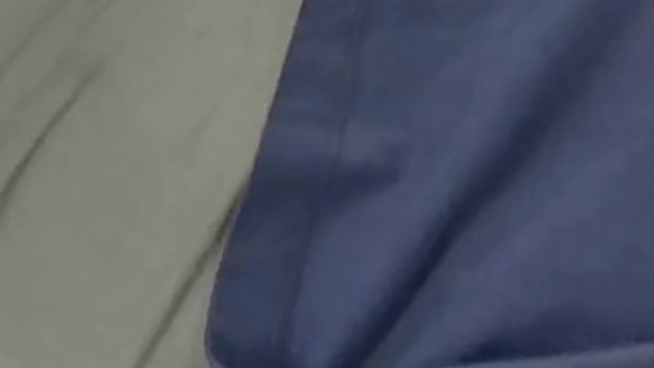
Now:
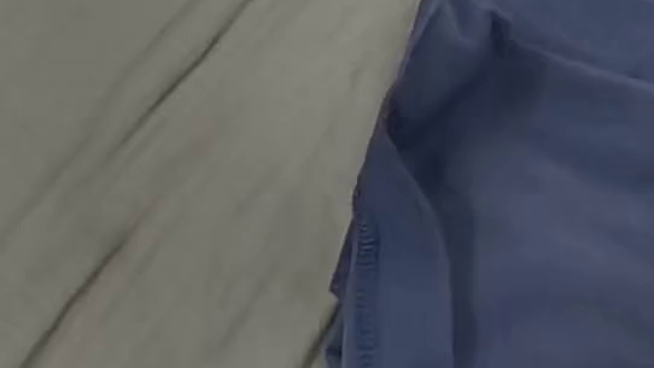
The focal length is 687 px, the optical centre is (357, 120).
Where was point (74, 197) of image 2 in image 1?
[51, 46]
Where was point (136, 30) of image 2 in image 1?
out of view
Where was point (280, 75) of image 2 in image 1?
out of view
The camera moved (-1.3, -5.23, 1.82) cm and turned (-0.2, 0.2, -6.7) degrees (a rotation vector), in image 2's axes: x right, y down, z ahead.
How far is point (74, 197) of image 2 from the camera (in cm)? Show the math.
Match in image 1: (51, 46)
Lens distortion: too large to triangulate
Depth by eye ≈ 16.7 cm
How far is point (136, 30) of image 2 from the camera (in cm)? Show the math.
Match in image 1: out of view, so can't triangulate
Depth by eye ≈ 19.9 cm
